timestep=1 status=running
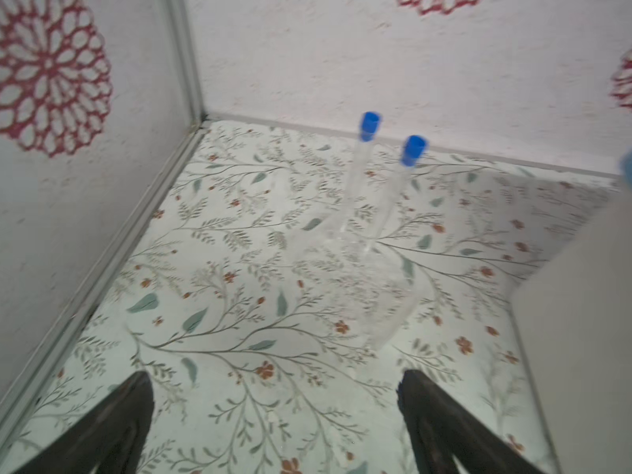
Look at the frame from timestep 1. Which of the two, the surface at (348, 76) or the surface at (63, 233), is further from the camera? The surface at (348, 76)
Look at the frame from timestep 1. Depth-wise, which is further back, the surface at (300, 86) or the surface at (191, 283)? The surface at (300, 86)
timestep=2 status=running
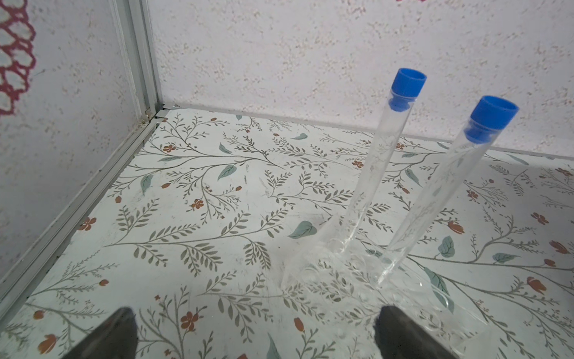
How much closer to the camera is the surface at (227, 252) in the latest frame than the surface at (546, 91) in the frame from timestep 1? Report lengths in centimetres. 23.0 centimetres
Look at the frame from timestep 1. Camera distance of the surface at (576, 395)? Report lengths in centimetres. 24.1 centimetres
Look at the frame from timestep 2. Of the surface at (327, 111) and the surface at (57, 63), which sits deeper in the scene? The surface at (327, 111)
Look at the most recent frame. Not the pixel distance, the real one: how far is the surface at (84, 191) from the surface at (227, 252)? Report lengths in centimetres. 23.2 centimetres
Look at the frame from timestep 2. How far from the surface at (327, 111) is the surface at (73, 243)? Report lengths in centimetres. 40.1 centimetres
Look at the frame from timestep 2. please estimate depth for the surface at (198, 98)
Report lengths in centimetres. 45.5 centimetres
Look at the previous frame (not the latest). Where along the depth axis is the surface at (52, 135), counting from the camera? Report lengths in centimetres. 25.1 centimetres
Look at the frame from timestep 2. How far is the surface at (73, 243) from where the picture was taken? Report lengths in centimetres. 22.0 centimetres
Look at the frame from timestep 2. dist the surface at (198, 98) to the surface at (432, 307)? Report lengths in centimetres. 43.4 centimetres
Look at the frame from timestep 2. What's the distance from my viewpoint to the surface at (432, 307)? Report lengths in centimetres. 23.5 centimetres
